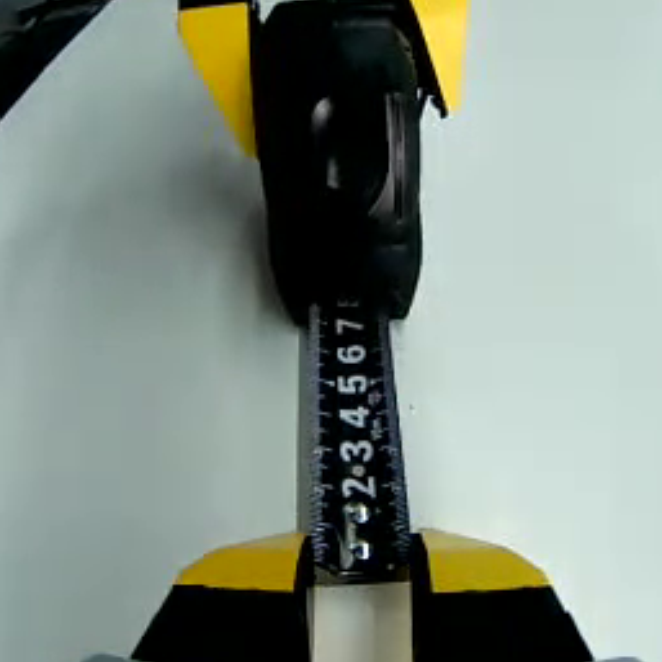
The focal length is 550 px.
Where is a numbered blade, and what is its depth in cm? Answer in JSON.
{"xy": [359, 482], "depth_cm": 12.3}
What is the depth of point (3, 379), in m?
0.16
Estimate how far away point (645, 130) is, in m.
0.25
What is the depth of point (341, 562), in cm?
11.0
